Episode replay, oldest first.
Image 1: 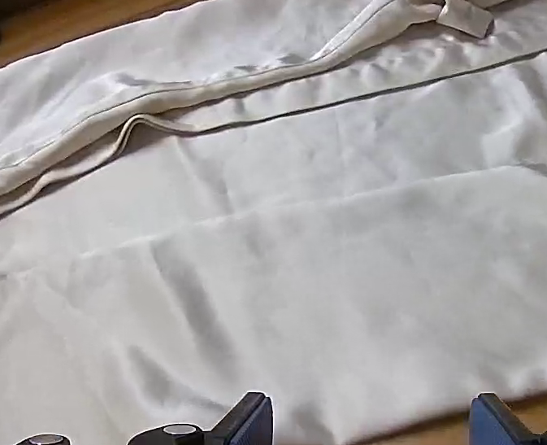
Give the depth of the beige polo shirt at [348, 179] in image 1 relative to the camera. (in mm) 313 mm.
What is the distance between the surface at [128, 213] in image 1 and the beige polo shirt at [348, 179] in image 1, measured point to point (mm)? 121 mm.
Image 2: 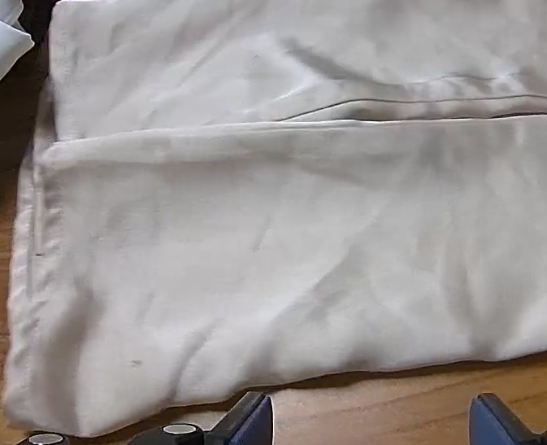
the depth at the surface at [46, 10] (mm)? 373 mm.
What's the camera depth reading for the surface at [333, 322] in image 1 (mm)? 263 mm.
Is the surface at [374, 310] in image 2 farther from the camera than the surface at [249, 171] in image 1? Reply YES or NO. NO.
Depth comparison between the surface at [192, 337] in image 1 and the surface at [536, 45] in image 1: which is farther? The surface at [536, 45] in image 1.
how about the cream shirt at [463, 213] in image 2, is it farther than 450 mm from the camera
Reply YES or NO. NO.
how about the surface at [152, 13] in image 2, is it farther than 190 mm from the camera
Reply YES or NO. YES.
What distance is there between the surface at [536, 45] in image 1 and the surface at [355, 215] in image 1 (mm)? 177 mm.
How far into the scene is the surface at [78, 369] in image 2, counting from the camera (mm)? 239 mm.
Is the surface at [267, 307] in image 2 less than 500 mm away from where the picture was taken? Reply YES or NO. YES.
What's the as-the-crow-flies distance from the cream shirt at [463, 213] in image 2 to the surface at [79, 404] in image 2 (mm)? 175 mm.
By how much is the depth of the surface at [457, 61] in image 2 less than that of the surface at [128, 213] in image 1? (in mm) 47 mm.
